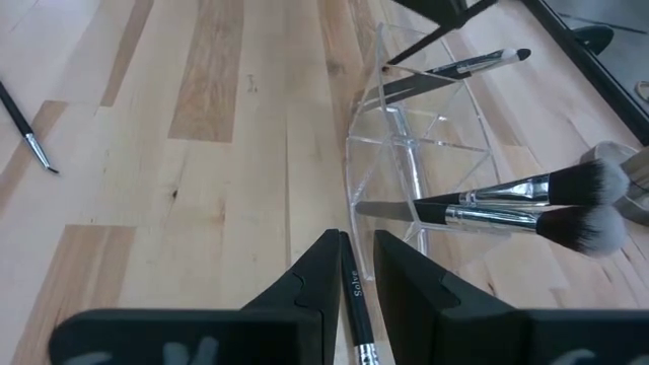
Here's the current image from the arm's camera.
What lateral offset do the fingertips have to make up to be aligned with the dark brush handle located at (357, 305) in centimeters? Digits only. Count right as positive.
0.9
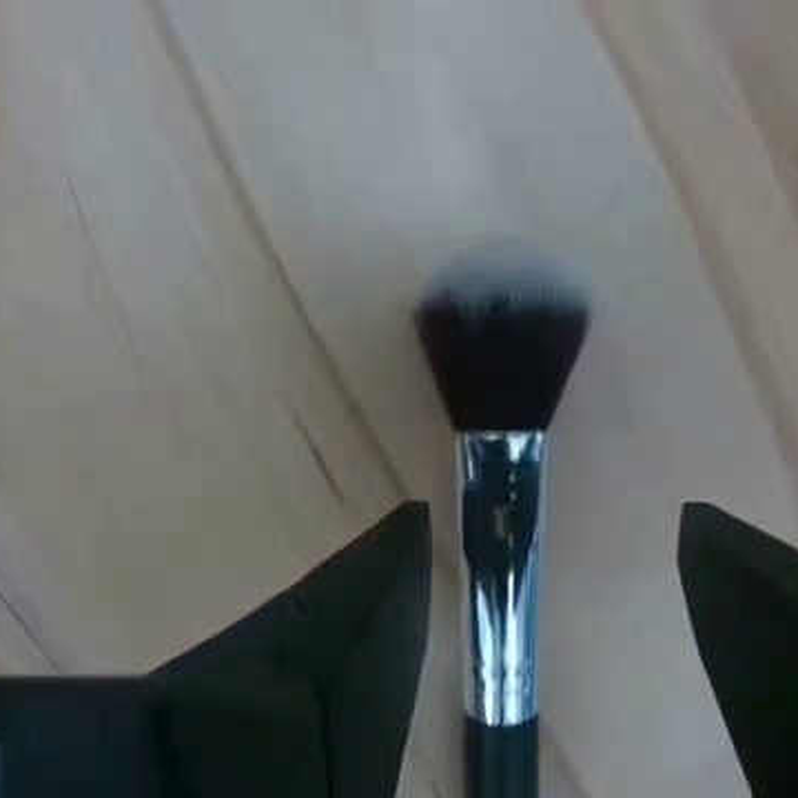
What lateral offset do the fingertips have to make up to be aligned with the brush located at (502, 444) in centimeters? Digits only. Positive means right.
-0.8
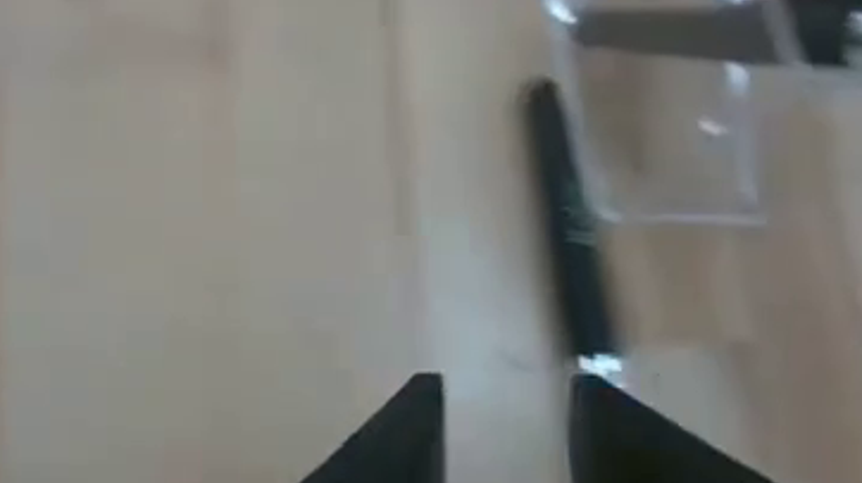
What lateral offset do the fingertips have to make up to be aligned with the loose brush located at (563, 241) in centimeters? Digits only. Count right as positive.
2.2
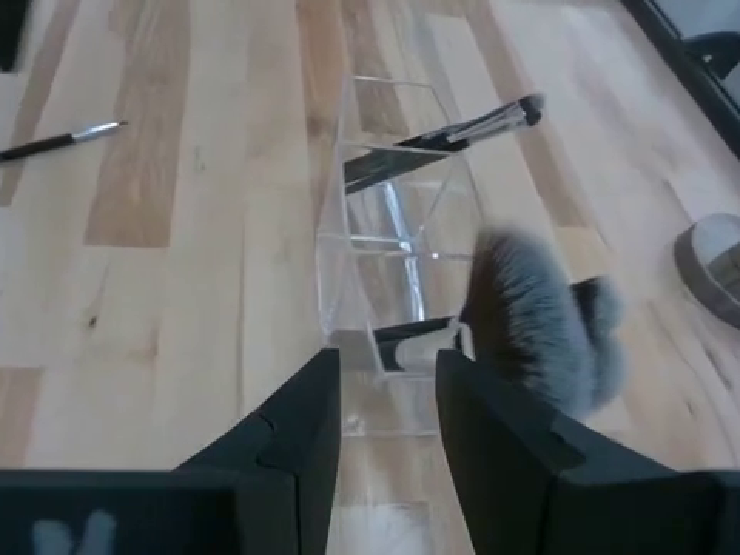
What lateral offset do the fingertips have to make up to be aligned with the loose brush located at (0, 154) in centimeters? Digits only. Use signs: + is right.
-21.9
